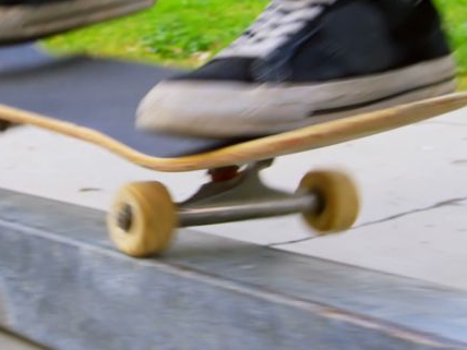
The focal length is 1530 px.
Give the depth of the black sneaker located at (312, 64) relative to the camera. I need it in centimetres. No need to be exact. approximately 117 cm
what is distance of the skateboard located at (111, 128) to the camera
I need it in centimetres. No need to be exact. approximately 129 cm
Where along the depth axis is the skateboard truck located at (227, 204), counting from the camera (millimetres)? approximately 1304 mm
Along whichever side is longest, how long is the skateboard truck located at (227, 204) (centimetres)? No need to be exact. approximately 21 cm
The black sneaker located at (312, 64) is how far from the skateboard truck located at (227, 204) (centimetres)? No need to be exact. approximately 18 cm
